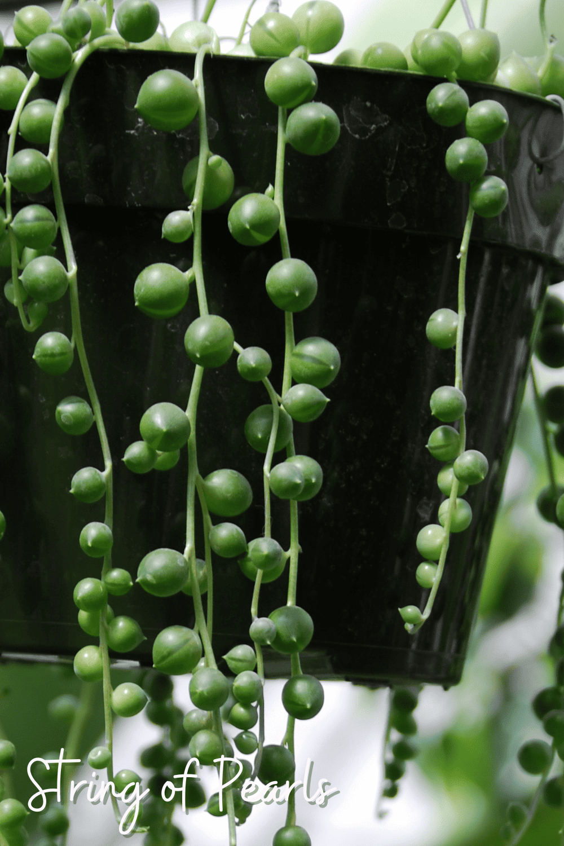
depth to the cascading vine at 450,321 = 7.8 in
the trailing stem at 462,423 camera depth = 7.9 in
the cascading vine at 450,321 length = 3.8 in
